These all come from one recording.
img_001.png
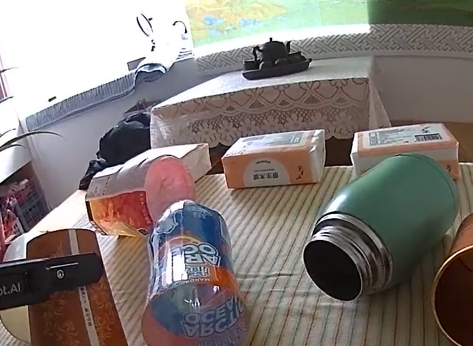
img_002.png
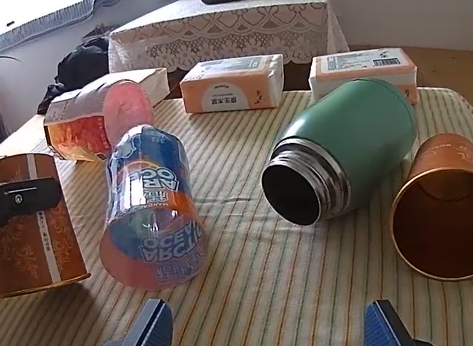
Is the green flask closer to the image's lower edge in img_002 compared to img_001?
no
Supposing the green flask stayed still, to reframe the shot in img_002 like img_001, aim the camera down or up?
up
